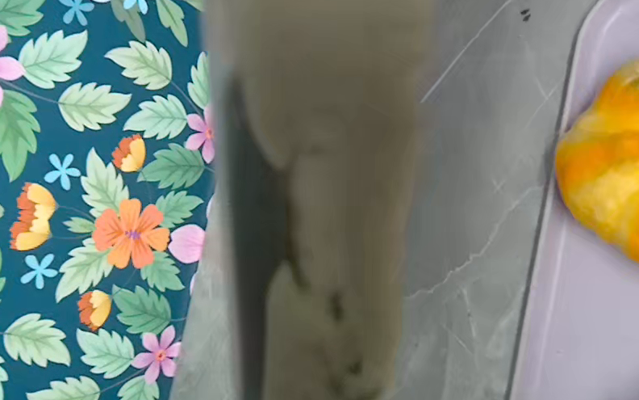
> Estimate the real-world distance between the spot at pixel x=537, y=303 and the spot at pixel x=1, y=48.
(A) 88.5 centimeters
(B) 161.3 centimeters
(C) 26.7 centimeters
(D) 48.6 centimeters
D
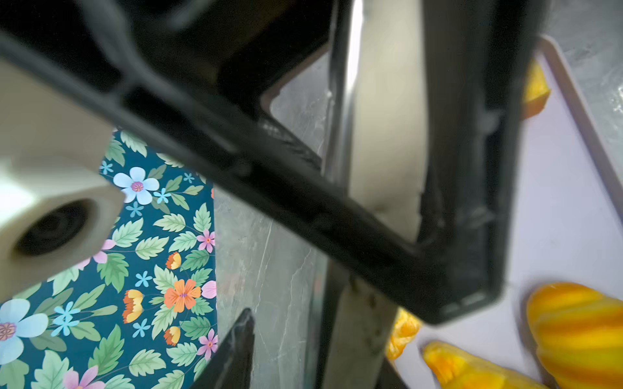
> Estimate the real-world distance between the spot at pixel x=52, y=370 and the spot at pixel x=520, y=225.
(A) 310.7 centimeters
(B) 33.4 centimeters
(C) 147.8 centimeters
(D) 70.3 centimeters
D
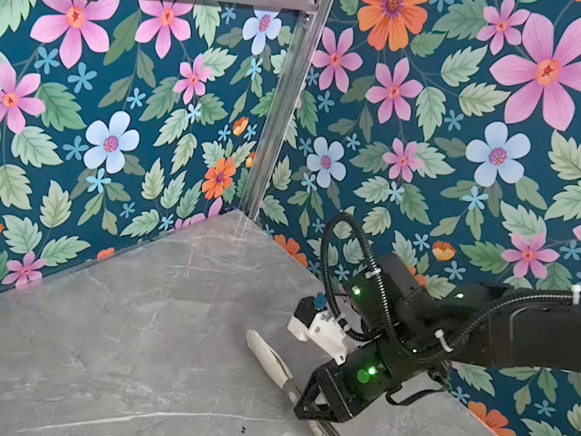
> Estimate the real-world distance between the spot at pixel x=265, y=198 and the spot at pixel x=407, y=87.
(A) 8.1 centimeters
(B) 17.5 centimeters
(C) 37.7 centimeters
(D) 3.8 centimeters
C
